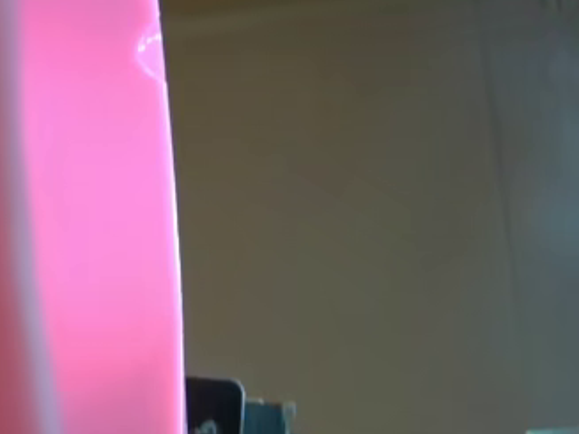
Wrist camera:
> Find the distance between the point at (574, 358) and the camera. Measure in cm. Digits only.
72.8
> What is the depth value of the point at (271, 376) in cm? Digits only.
73.6
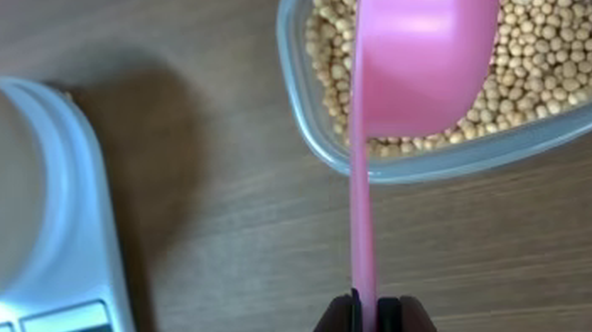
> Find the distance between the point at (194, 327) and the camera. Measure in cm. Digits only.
35.9
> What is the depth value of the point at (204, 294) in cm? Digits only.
35.7
